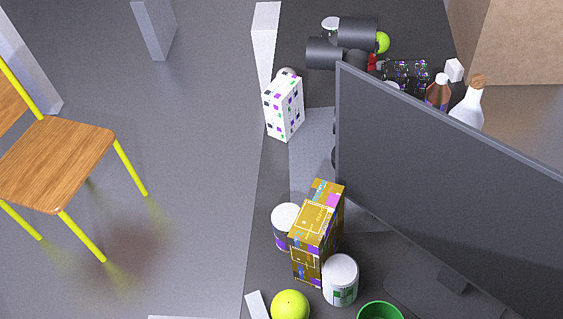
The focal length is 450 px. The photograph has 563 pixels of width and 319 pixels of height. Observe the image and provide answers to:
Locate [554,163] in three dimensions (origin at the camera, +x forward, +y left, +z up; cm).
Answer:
(217.3, -132.6, -1.8)

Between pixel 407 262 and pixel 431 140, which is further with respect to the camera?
pixel 407 262

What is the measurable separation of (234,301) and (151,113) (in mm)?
1285

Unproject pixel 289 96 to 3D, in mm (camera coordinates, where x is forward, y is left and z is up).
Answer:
(1144, -20, 162)

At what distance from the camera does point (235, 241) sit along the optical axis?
2067mm

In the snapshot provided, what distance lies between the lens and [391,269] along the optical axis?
0.989 metres

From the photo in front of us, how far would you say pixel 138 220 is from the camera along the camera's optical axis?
2.188 m

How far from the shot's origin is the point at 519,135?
2.298m

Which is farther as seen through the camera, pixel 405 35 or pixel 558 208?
pixel 405 35

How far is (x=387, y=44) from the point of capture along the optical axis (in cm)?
140.1

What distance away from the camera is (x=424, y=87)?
129.8 cm

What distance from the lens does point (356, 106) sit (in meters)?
0.756

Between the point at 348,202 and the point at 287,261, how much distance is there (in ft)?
0.708

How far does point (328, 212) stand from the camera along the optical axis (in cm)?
86.1

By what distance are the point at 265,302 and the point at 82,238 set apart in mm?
1221

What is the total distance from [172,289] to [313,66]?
1.353 metres

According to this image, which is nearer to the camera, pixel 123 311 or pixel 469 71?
pixel 123 311
